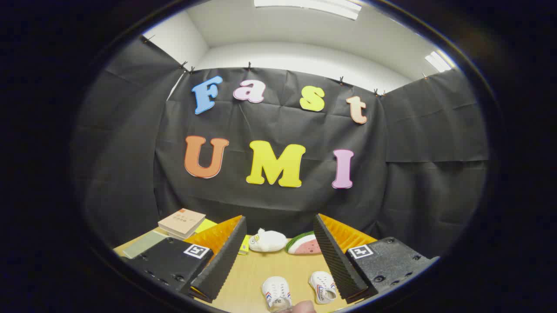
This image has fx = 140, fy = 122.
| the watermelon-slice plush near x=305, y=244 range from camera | 0.519 meters |
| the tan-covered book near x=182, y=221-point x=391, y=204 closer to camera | the tan-covered book near x=182, y=221 |
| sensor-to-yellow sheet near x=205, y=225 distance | 0.530 meters |
